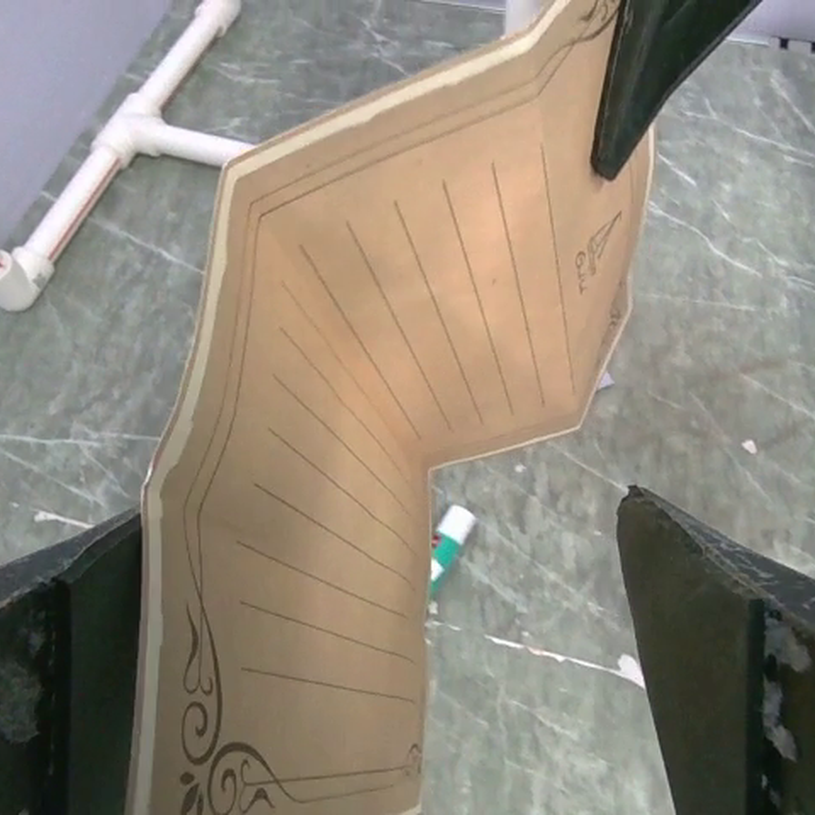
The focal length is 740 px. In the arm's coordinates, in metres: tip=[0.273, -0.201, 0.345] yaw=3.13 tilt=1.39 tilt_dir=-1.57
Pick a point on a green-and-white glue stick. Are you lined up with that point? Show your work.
Green-and-white glue stick: pixel (457, 522)
Spot straight below the gripper: (476, 708)
Gap right in the image: about -0.010 m
Gap up in the image: about 0.111 m
Image right, in the arm's axes = (cos(yaw), sin(yaw)) = (cos(3.13), sin(3.13)) = (-1.000, 0.012)
Image up, in the arm's axes = (-sin(yaw), cos(yaw)) = (-0.012, -1.000)
Move = gap right * image right + gap up * image up = -0.010 * (-1.000, 0.012) + 0.111 * (-0.012, -1.000) = (0.009, -0.111) m
Goal = tip + move = (0.273, -0.201) + (0.009, -0.111) = (0.282, -0.312) m
Length of the move = sqrt(0.009^2 + (-0.111)^2) = 0.111 m
Lined up (within 0.02 m)? 0.111 >= 0.02, so no
